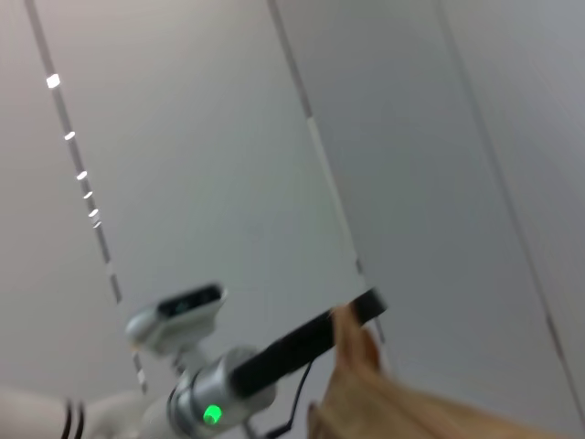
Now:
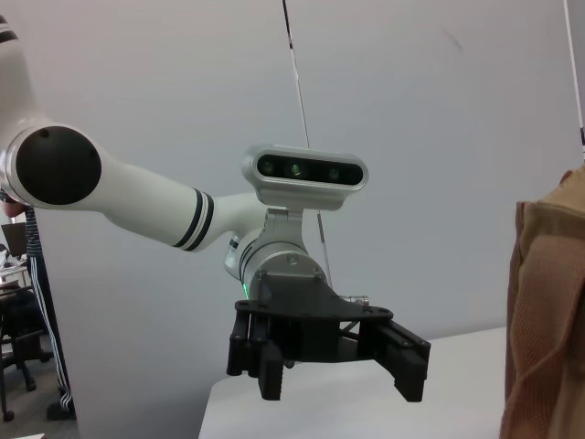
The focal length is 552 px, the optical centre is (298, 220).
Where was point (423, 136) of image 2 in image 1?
[227, 317]
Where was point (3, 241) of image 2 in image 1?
out of view
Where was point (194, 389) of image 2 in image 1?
out of view
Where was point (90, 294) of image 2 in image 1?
out of view
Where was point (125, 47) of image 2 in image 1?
out of view
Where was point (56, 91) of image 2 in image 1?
out of view
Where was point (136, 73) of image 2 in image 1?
out of view
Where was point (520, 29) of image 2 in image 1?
[294, 217]
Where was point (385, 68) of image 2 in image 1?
[185, 262]
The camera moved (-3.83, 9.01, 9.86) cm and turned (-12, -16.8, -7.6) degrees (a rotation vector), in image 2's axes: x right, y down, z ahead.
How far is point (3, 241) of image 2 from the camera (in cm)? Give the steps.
Match in image 1: out of view, so can't triangulate
Estimated depth ≈ 413.6 cm
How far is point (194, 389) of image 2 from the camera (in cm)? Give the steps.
Match in image 1: out of view, so can't triangulate
Estimated depth ≈ 82.6 cm
